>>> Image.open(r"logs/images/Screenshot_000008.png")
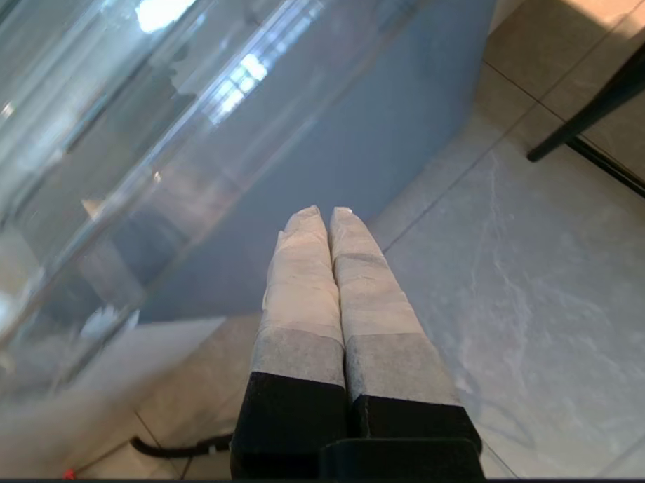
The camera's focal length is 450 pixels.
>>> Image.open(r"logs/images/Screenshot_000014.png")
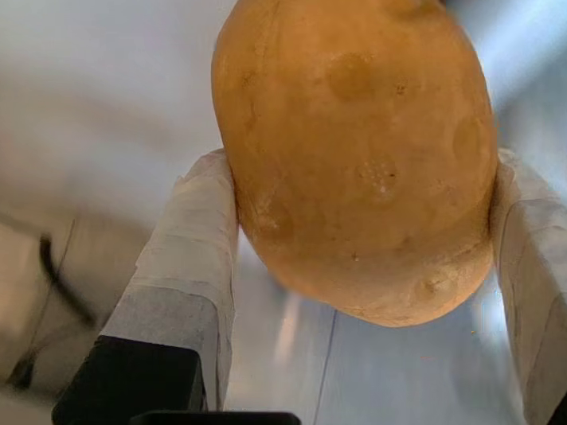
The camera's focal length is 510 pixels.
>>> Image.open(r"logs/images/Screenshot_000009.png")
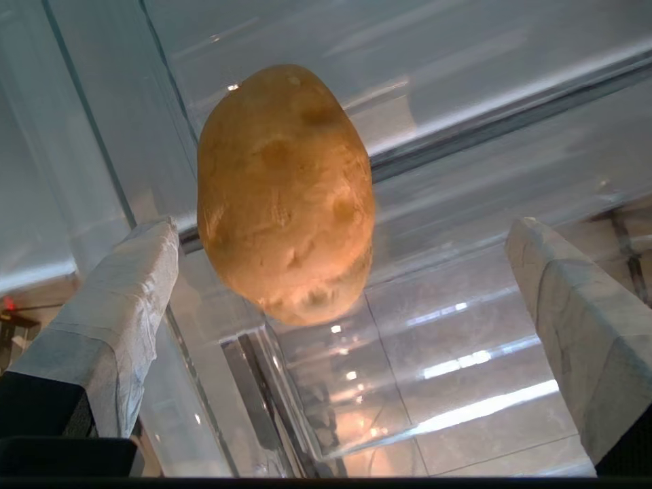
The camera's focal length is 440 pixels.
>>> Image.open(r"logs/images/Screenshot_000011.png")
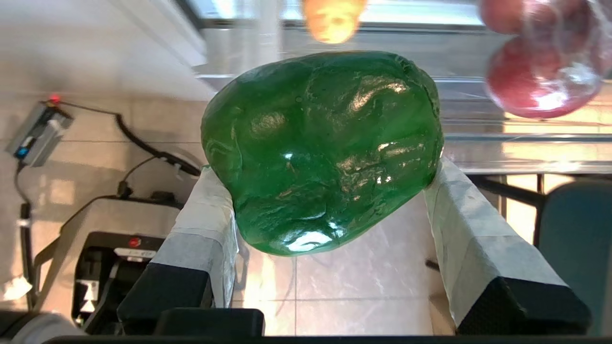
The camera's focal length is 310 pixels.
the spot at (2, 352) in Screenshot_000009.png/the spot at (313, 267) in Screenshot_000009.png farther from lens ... The spot at (2, 352) in Screenshot_000009.png
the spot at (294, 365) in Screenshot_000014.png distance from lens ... 117 centimetres
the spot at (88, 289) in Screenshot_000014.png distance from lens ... 115 centimetres
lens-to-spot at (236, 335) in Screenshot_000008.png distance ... 112 centimetres
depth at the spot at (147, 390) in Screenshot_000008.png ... 110 centimetres
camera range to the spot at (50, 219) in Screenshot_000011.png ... 114 centimetres
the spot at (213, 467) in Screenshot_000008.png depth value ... 108 centimetres
